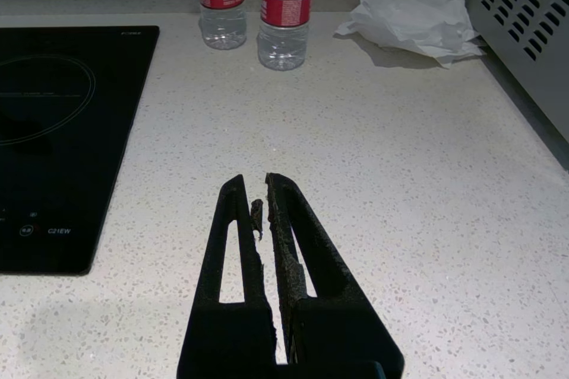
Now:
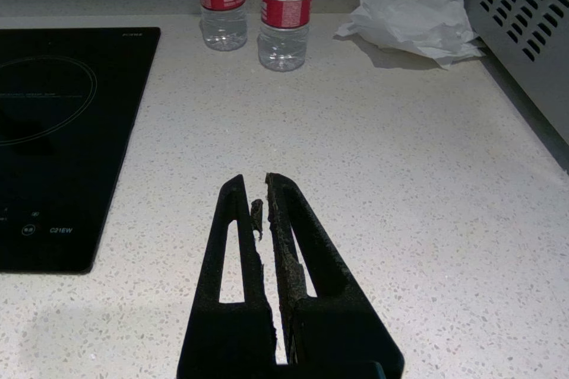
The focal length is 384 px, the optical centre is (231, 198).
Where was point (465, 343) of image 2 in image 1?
[467, 344]
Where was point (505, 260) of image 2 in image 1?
[507, 261]
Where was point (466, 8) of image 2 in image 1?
[467, 6]
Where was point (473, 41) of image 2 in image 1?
[473, 40]
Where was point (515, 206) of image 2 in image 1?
[517, 206]
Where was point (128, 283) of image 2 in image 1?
[127, 284]
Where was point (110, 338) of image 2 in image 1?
[108, 340]
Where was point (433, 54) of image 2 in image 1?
[434, 53]
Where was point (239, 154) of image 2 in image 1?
[238, 154]
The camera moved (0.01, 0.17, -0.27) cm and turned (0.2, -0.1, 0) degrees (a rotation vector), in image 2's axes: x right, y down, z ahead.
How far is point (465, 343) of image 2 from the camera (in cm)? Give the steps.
In image 1: (467, 344)
Lens distortion: small
Corrected for the turn = (467, 344) rotated by (-0.2, 0.1, 0) degrees = (468, 346)
Shift in x = 468 - 465 = 3 px, too small to triangulate
Estimated depth ≈ 28.4 cm
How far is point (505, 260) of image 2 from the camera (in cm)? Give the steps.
In image 1: (507, 261)
Lens distortion: too large to triangulate
Estimated depth ≈ 32.6 cm
